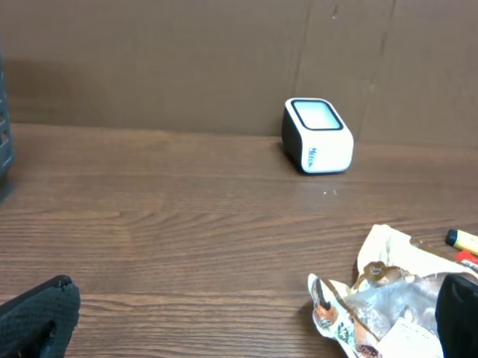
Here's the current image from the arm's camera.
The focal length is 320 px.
**Question:** Is the tool tip left of the white barcode scanner @ (317, 137)?
[A] No
[B] Yes
**Answer:** B

**Question:** How far is the white barcode scanner @ (317, 137) in front of your fingers, counting only the gripper's forward direction?
[A] 0.237m
[B] 1.093m
[C] 0.395m
[D] 0.657m
**Answer:** C

